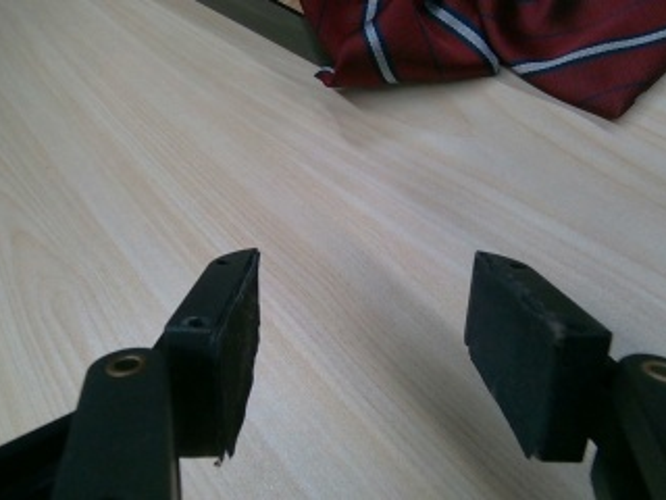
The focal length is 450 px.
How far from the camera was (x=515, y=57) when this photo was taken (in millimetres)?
174

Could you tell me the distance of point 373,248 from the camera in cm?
16.7

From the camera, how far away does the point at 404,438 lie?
0.458 ft

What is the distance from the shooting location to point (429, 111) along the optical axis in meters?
0.184

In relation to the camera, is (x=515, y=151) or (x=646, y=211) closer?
(x=646, y=211)

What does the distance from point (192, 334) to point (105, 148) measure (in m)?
0.198

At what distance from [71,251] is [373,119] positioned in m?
0.151

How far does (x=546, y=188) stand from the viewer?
0.159 meters

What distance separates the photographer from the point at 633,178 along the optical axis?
152mm

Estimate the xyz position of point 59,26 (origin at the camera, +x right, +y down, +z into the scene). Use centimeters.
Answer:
(-17.8, -14.6, 28.7)

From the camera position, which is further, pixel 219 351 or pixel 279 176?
pixel 279 176

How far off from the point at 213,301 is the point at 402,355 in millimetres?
88

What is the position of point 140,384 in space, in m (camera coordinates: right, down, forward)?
(-0.027, 0.019, 0.062)

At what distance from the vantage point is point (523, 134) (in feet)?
0.554

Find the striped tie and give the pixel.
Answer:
(504, 40)

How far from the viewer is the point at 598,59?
0.536 feet

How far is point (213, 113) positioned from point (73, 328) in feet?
0.381
